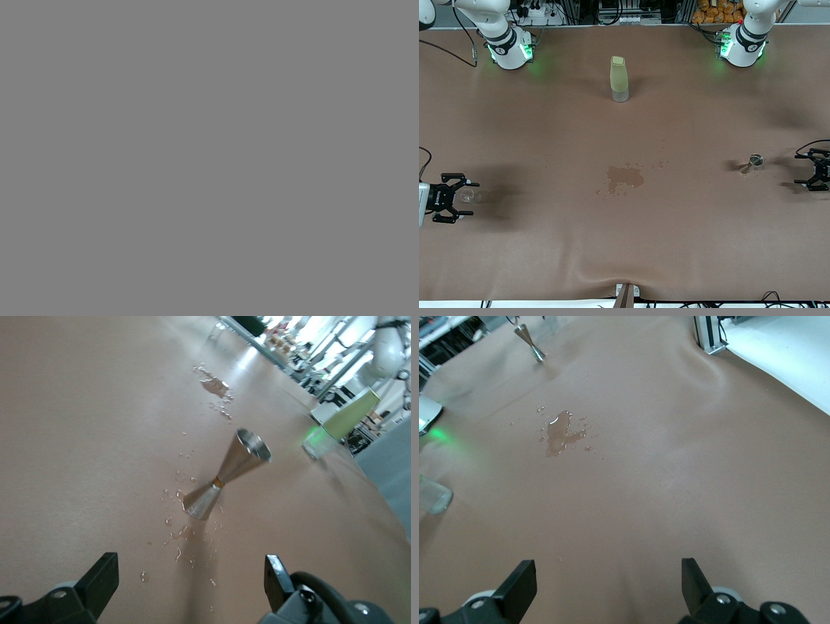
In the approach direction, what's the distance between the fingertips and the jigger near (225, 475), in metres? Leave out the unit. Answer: 0.116
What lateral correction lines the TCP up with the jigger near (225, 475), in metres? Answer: right by 0.030
